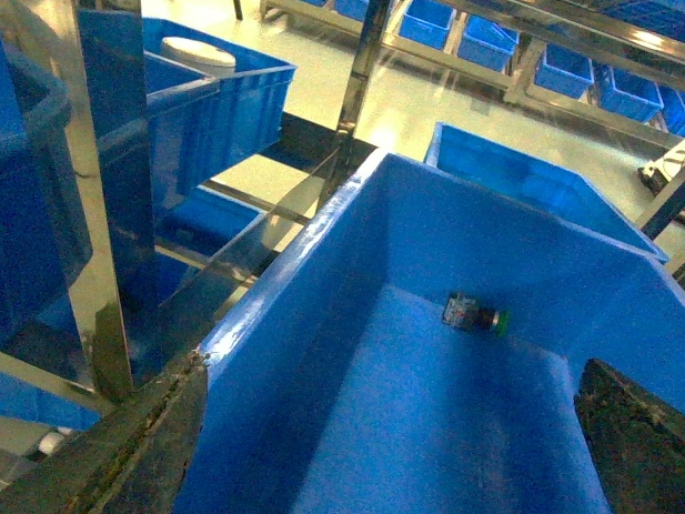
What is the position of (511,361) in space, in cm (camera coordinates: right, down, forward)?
(20.7, 12.8, 53.5)

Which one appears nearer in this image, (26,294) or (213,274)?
(26,294)

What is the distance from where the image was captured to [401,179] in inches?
21.35

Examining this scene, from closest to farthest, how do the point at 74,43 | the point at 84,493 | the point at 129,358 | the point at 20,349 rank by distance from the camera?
the point at 84,493
the point at 74,43
the point at 129,358
the point at 20,349

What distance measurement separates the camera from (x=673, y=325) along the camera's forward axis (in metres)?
0.426

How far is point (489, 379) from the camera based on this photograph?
50.1 cm

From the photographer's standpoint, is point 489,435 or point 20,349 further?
point 489,435

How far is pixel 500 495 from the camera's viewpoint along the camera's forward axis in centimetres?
38.2

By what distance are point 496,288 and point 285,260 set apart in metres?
0.368

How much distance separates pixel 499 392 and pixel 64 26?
1.593 feet

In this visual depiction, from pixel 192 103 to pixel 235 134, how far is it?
211 mm

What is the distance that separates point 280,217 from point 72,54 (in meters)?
0.485

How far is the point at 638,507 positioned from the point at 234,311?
0.646ft

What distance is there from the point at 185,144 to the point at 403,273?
0.326 meters

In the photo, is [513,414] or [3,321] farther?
[513,414]

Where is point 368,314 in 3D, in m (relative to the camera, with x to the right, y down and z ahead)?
(0.031, 0.070, 0.536)

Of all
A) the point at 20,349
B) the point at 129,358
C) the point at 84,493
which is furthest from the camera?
the point at 20,349

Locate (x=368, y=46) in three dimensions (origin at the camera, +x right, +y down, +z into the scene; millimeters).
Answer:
(50, -409, 865)

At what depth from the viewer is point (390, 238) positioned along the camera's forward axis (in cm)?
57.7

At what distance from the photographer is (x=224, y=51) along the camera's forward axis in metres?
0.955

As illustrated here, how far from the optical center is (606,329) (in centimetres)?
52.3

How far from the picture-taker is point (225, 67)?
0.914m

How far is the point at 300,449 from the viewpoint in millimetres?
367
